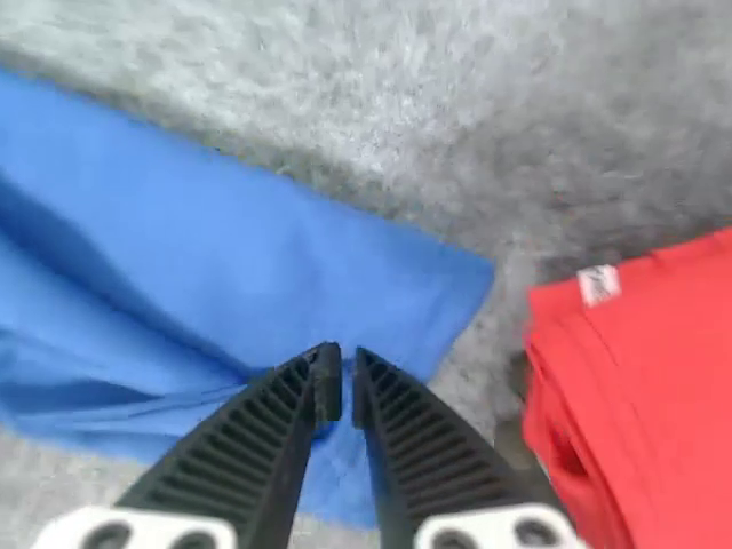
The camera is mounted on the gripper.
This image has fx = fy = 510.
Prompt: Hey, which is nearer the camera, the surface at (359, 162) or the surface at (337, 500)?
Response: the surface at (359, 162)

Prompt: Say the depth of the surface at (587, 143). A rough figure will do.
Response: about 17 cm

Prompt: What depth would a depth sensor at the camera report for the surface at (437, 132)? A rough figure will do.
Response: about 17 cm

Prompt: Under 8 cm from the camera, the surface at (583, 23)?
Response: nope

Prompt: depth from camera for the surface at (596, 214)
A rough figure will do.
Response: about 18 cm

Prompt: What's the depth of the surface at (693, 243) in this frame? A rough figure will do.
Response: about 16 cm

